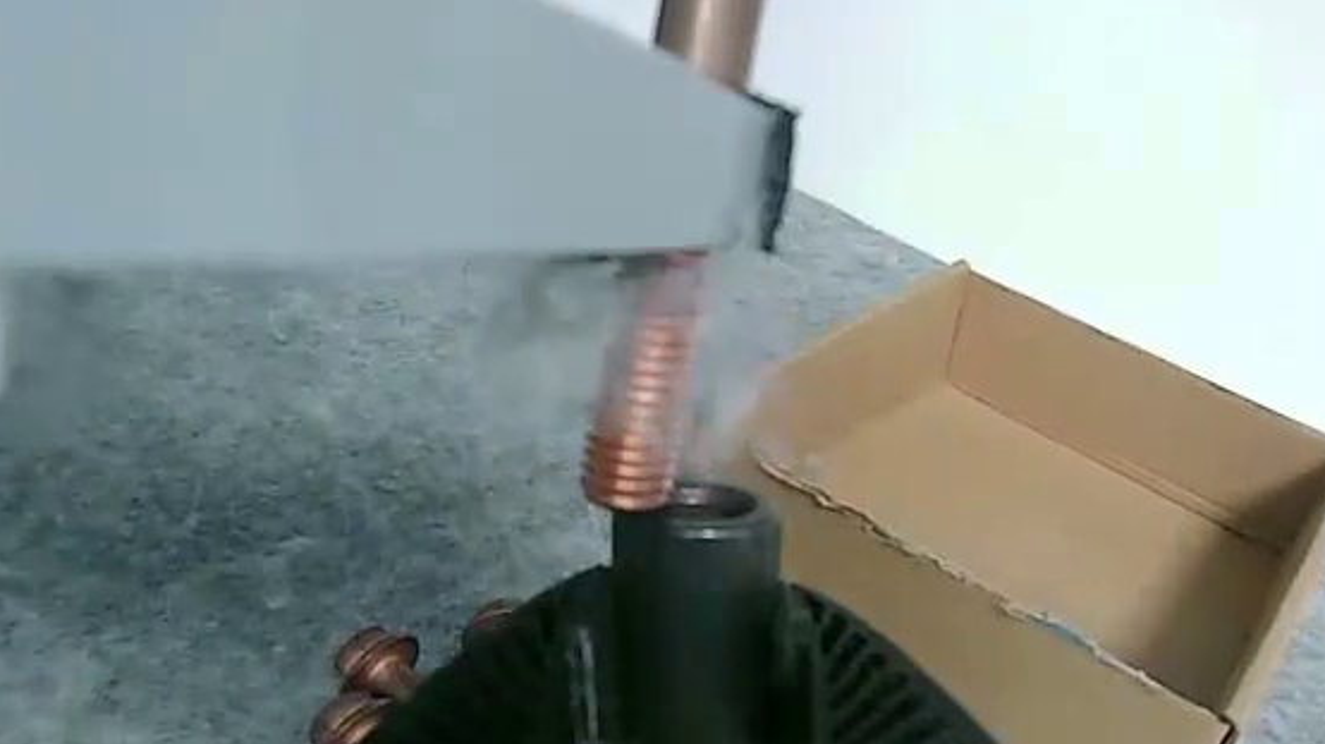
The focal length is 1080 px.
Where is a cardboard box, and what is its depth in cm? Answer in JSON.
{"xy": [1082, 529], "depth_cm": 35.7}
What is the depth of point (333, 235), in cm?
6.3
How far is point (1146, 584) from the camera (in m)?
0.338
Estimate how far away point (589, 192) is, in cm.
8.1
